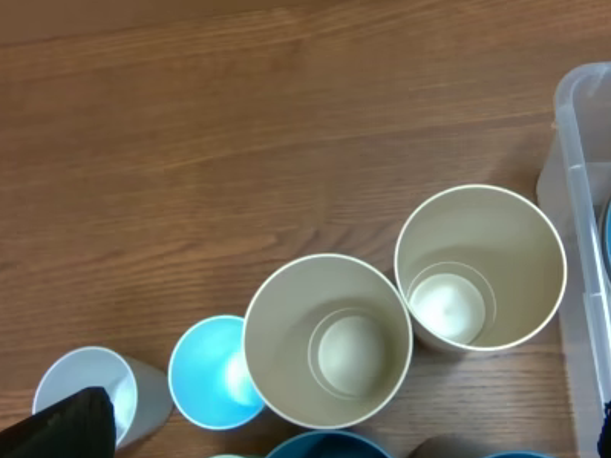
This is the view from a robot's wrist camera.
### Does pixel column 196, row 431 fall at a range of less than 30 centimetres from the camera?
no

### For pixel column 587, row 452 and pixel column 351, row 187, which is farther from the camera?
pixel column 351, row 187

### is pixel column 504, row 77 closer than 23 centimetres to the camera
no

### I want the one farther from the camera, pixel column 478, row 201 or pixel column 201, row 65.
pixel column 201, row 65

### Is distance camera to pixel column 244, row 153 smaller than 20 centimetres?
no

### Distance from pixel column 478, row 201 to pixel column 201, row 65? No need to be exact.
36 centimetres

